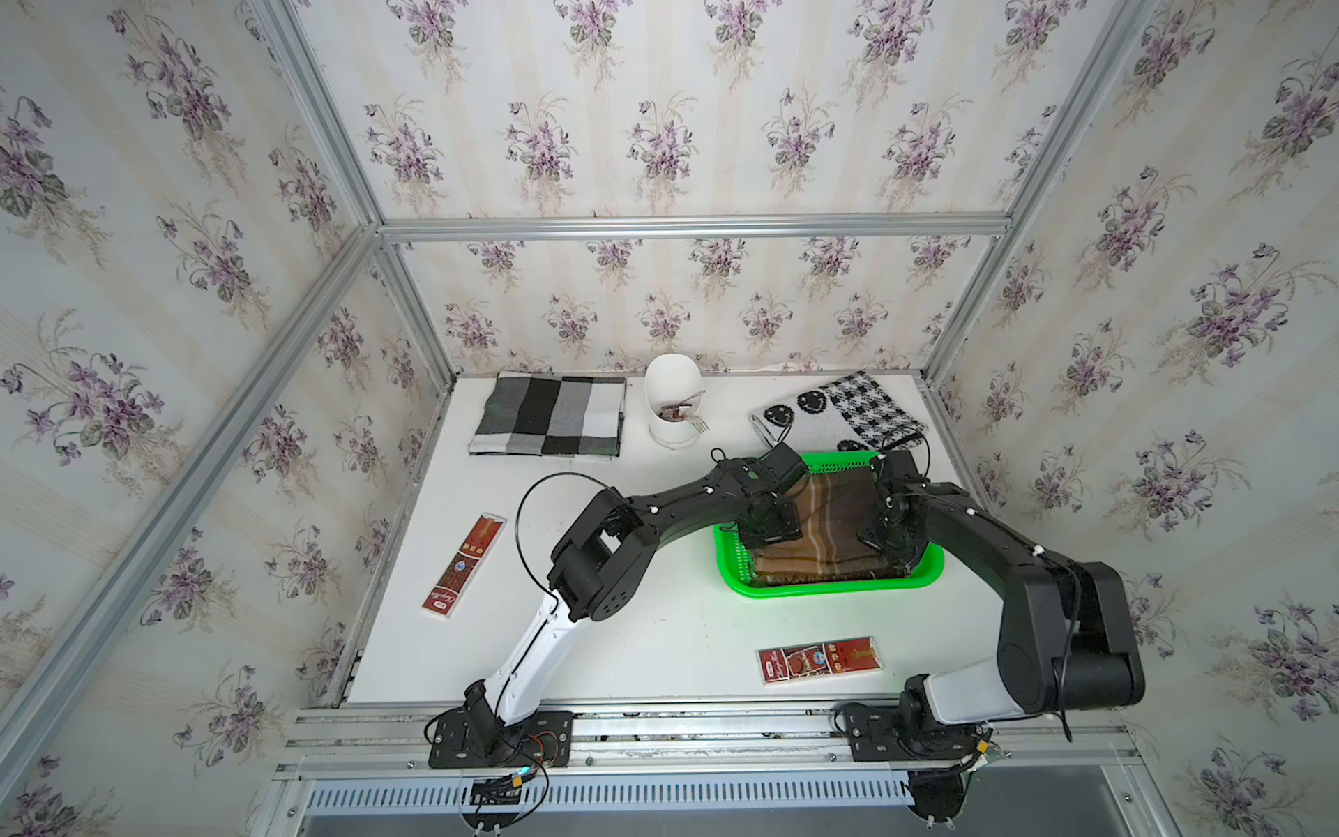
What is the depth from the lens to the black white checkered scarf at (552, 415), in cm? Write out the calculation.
Opposite edges: (483, 415), (622, 415)
Real size ~ 30.7 cm
Apparent size = 622 - 483 = 139 px
Focal length ~ 510 px
Distance = focal length * real size / apparent size = 510 * 30.7 / 139 = 112.6 cm
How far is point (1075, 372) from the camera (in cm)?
85.9
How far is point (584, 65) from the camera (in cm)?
79.7
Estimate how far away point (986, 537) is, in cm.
54.3
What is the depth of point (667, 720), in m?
0.774
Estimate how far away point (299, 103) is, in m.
0.778
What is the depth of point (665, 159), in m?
0.908
